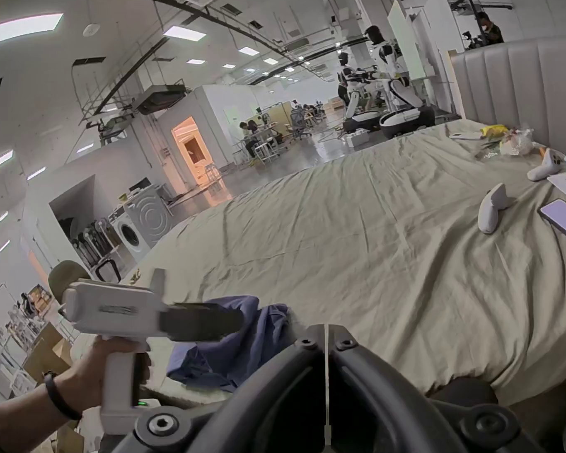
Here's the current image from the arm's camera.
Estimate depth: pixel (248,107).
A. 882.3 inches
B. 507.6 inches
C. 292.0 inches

C

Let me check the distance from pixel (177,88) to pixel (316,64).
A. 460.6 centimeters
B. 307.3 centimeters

A

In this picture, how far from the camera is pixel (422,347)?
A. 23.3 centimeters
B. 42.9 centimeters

A

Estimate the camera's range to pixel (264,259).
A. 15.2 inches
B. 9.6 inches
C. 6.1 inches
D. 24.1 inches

D

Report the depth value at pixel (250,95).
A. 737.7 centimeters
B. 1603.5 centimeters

A

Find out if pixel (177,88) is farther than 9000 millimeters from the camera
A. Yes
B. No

B

